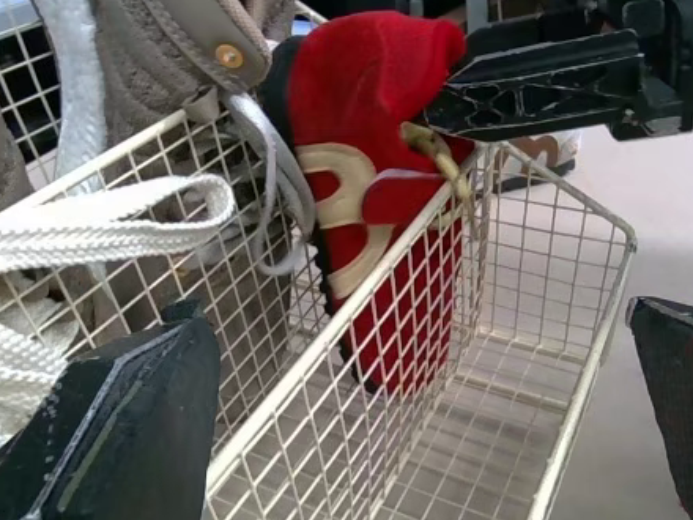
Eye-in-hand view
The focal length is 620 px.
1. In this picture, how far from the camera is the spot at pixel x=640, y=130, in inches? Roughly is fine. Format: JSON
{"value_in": 8}
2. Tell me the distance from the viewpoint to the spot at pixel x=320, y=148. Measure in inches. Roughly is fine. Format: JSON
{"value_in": 9}
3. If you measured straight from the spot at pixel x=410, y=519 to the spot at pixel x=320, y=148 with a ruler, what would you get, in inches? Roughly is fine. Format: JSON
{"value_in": 6}
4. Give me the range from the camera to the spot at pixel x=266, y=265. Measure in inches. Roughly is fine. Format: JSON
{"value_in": 10}
